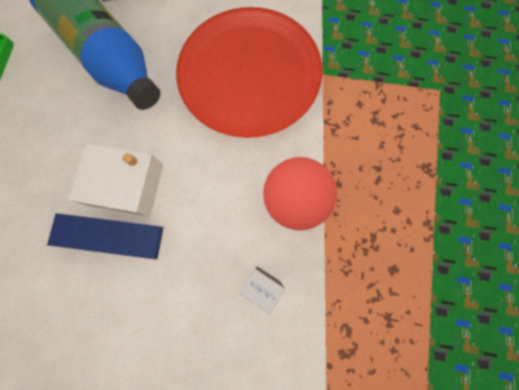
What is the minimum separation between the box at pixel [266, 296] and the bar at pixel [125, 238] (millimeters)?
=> Roughly 91 millimeters.
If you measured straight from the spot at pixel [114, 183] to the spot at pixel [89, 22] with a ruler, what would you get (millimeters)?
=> Roughly 156 millimeters.
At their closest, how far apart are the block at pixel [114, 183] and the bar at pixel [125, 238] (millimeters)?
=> Roughly 9 millimeters.
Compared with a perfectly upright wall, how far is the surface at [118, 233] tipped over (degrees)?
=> Roughly 90 degrees.
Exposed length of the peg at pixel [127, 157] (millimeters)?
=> Roughly 11 millimeters.
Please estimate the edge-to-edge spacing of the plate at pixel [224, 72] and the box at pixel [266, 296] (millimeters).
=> Roughly 129 millimeters.
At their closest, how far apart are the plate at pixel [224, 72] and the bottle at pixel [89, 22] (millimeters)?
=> Roughly 20 millimeters.
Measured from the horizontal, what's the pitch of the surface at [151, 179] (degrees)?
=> Roughly 90 degrees.
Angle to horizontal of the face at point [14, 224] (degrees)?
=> Roughly 0 degrees.
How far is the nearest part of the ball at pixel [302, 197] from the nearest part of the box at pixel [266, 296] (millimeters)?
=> Roughly 42 millimeters.
